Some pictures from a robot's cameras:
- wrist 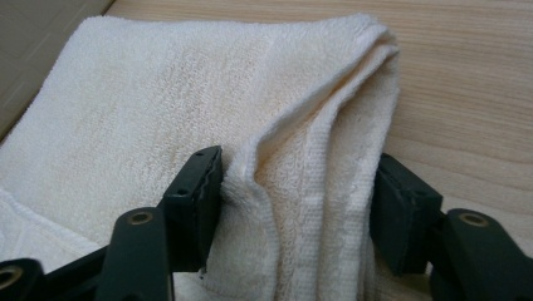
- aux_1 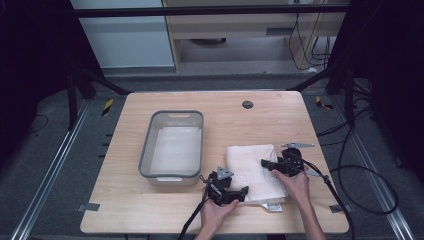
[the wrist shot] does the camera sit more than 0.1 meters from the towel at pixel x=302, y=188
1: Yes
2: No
2

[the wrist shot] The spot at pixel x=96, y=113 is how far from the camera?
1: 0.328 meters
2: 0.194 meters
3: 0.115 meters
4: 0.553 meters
3

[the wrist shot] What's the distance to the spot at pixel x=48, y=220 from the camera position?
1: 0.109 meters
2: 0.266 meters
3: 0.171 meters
1

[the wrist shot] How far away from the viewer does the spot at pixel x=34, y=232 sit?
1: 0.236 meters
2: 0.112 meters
2

